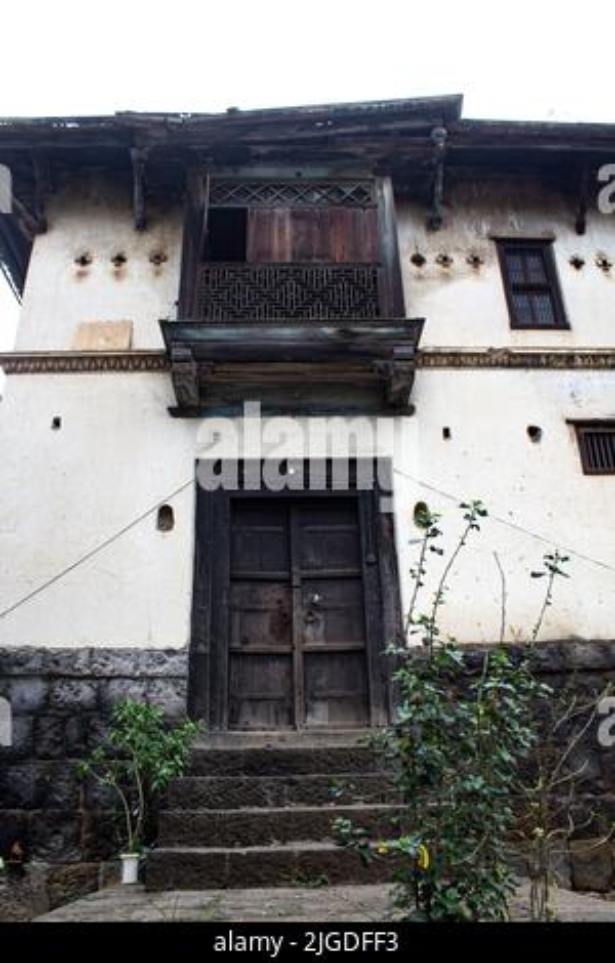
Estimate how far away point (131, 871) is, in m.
5.301
